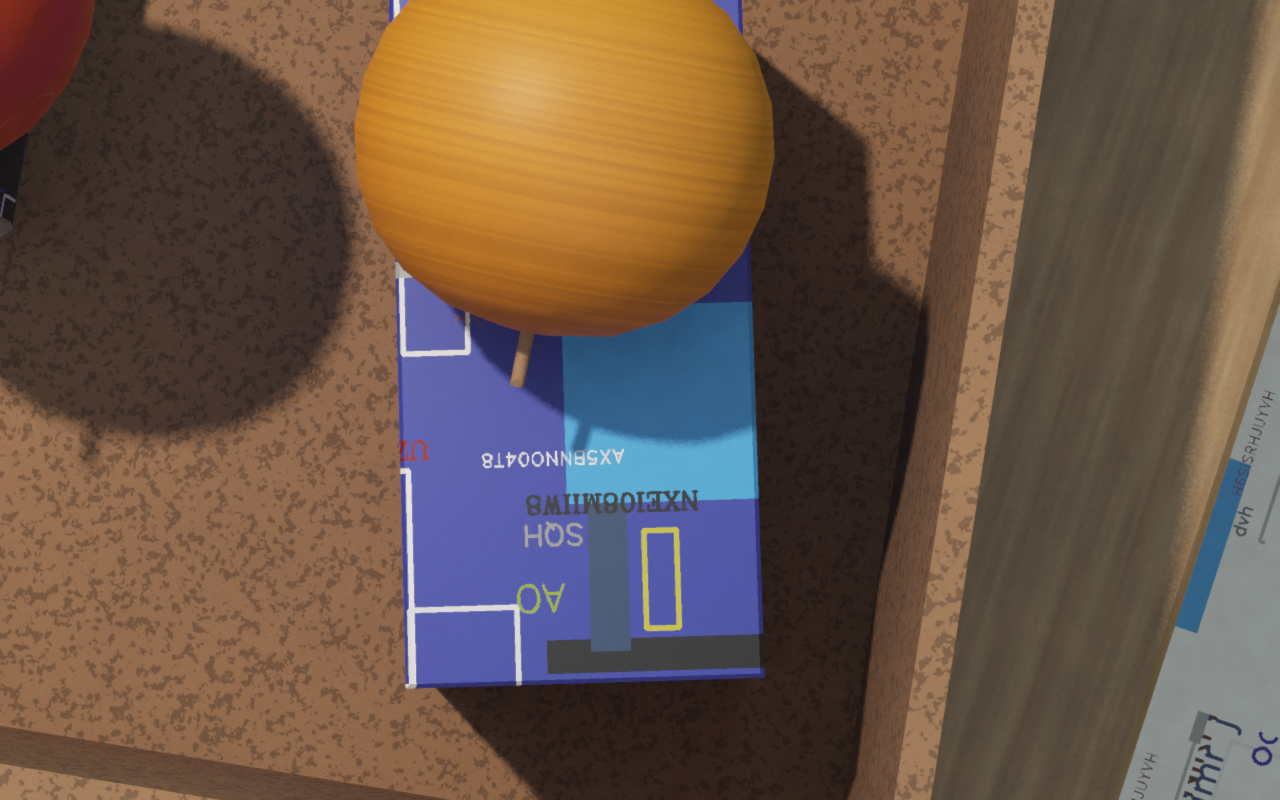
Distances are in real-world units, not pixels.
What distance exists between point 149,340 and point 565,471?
123 mm

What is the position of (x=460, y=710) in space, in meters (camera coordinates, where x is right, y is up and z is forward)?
(-0.037, -0.064, 0.661)

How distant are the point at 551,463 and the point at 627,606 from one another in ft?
0.097

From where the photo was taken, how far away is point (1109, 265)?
2.205 feet

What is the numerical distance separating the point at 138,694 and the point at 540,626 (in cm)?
11.7

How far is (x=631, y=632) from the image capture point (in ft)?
1.916

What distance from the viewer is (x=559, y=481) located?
0.586 meters

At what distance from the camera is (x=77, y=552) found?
664 millimetres

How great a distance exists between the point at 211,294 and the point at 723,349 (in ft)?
0.434

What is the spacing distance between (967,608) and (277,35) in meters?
0.188

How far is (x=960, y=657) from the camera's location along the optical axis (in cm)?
66.5

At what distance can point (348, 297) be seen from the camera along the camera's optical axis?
2.191ft

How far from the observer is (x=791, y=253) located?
0.669 m

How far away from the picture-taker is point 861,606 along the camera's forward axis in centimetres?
66.3

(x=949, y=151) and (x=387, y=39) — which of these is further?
(x=949, y=151)

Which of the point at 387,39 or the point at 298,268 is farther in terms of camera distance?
the point at 298,268

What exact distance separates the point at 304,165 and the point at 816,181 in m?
0.107

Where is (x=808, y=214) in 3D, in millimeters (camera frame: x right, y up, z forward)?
(35, 39, 670)

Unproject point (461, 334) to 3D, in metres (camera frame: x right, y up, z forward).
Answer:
(-0.033, 0.012, 0.588)

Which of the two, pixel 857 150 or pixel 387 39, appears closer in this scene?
pixel 387 39

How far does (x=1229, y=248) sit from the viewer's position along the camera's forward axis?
67.2 cm
